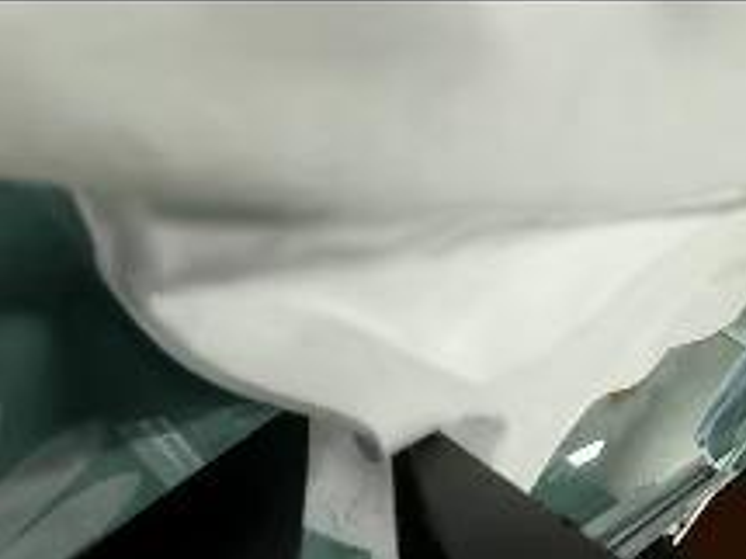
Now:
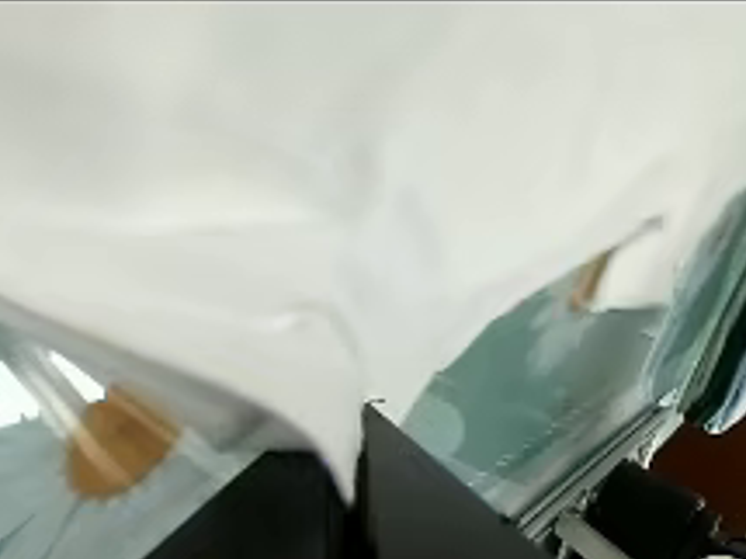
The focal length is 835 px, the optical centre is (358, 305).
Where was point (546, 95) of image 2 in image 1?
[659, 176]
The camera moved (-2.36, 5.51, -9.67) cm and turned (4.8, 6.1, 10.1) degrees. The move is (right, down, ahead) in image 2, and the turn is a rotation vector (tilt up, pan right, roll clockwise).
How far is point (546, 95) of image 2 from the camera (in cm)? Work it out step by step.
Same point in image 1: (659, 176)
Lens distortion: small
With the camera's turn undone = (659, 176) rotated by (-4.8, -6.1, -10.1) degrees = (540, 208)
Disparity in y = 208 - 95 = 113 px
Pixels from centre = 208 - 305 = -97 px
Depth = (focal length × move down - pixels from centre × move ahead) / disparity = (835 × 5.51 - (-97) × (-9.67)) / 113 = (4600.85 - 937.99) / 113 = 3662.86 / 113 = 32.4 cm
